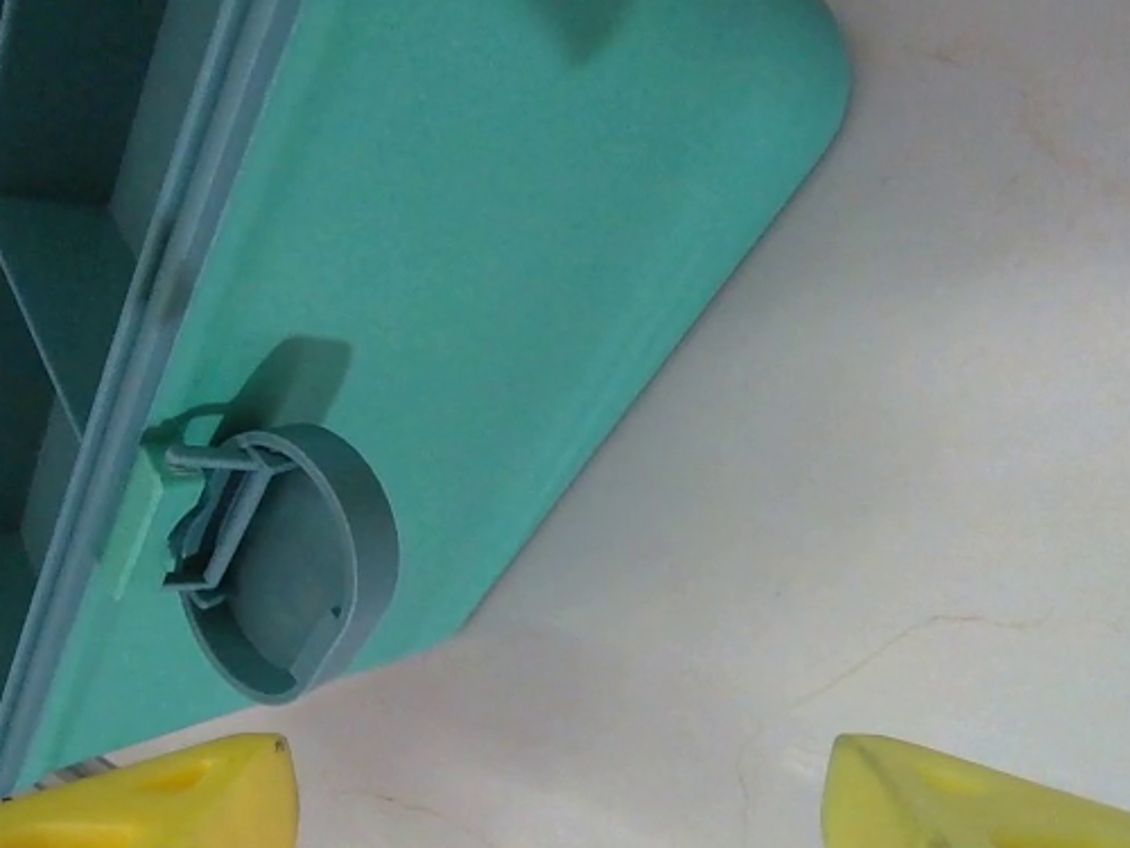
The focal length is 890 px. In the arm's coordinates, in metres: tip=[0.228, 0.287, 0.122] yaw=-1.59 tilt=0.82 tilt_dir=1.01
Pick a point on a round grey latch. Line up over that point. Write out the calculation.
Round grey latch: pixel (285, 552)
Going straight down, the gripper lands at: (938, 603)
Gap right in the picture ≈ -0.061 m
Gap up in the picture ≈ 0.016 m
Picture right, in the arm's axes = (cos(yaw), sin(yaw)) = (cos(-1.59), sin(-1.59)) = (-0.019, -1.000)
Picture up, in the arm's axes = (-sin(yaw), cos(yaw)) = (1.000, -0.019)
Move = gap right * picture right + gap up * picture up = -0.061 * (-0.019, -1.000) + 0.016 * (1.000, -0.019) = (0.017, 0.061) m
New position = tip + move = (0.228, 0.287) + (0.017, 0.061) = (0.245, 0.348) m
Length of the move = sqrt(0.017^2 + 0.061^2) = 0.063 m
Lined up before the move (within 0.02 m)? 0.063 >= 0.02, so no
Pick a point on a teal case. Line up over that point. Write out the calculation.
Teal case: pixel (240, 329)
Going straight down, the gripper lands at: (938, 603)
Gap right in the picture ≈ -0.052 m
Gap up in the picture ≈ 0.049 m
Picture right, in the arm's axes = (cos(yaw), sin(yaw)) = (cos(-1.59), sin(-1.59)) = (-0.019, -1.000)
Picture up, in the arm's axes = (-sin(yaw), cos(yaw)) = (1.000, -0.019)
Move = gap right * picture right + gap up * picture up = -0.052 * (-0.019, -1.000) + 0.049 * (1.000, -0.019) = (0.050, 0.051) m
New position = tip + move = (0.228, 0.287) + (0.050, 0.051) = (0.278, 0.338) m
Length of the move = sqrt(0.050^2 + 0.051^2) = 0.071 m
Lined up before the move (within 0.02 m)? 0.071 >= 0.02, so no
